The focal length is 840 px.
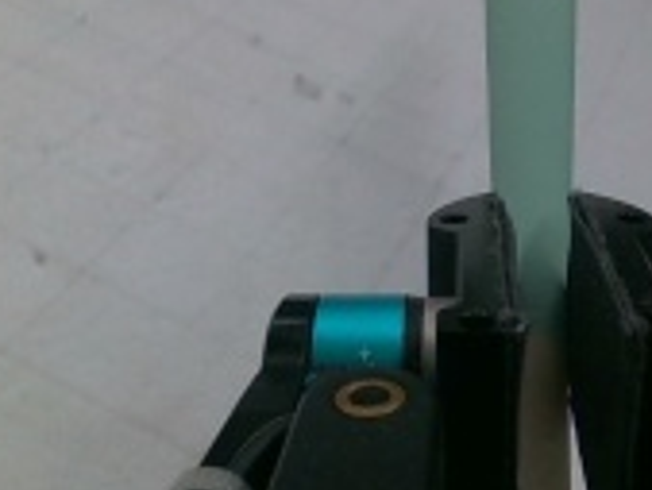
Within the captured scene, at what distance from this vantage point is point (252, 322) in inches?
6.32

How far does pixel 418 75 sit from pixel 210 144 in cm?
5.8

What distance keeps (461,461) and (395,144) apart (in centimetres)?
12.8

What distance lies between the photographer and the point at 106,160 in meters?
0.18

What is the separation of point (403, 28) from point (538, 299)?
148 millimetres

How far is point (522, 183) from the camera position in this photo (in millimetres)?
97

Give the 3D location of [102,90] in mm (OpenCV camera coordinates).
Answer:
(-49, -35, 197)

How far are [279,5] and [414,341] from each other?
0.533 feet

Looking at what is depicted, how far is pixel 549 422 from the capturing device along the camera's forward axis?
0.292 ft

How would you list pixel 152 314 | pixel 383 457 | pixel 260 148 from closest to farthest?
pixel 383 457
pixel 152 314
pixel 260 148

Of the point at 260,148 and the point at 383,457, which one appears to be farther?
the point at 260,148

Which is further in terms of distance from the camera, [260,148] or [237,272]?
[260,148]

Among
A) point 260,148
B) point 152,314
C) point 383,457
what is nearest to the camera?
point 383,457

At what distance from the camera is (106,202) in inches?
6.92

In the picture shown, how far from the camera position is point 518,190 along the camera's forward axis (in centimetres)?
9.7

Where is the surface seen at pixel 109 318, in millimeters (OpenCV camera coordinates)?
(-38, 13, 158)

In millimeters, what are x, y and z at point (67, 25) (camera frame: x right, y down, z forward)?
(-61, -53, 210)

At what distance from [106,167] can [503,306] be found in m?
0.12

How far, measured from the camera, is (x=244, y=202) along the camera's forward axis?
0.18 m

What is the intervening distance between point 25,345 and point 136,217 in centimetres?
3.4

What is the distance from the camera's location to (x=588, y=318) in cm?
8.3

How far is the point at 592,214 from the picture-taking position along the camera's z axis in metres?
0.09
